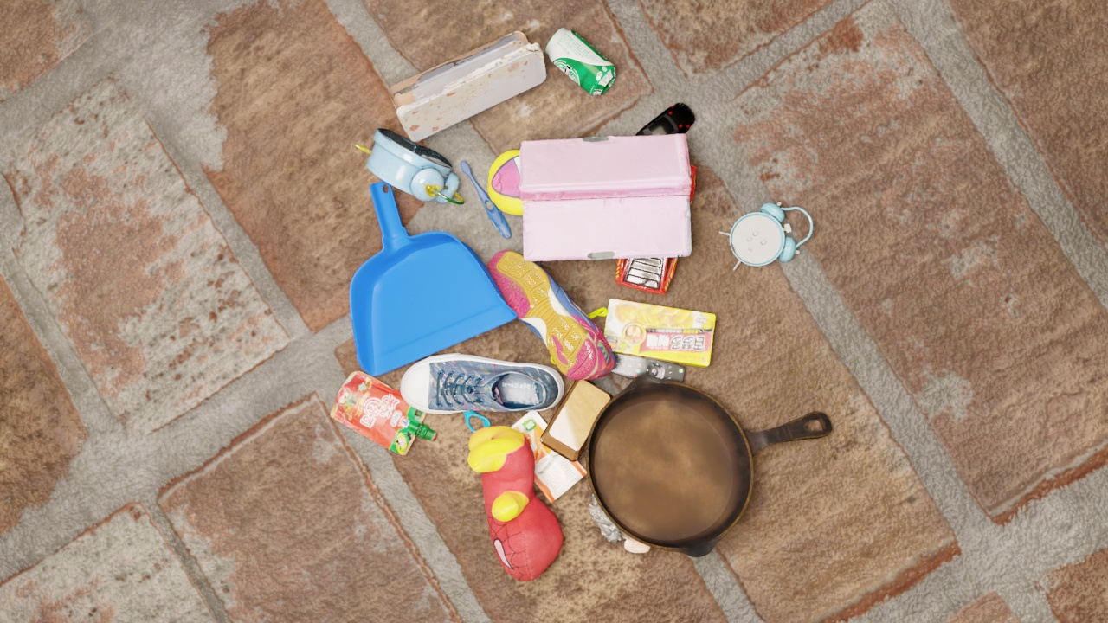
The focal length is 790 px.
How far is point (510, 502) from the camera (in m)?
1.04
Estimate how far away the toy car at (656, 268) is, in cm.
111.9
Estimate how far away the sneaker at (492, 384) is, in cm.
110.8
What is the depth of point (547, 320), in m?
1.07
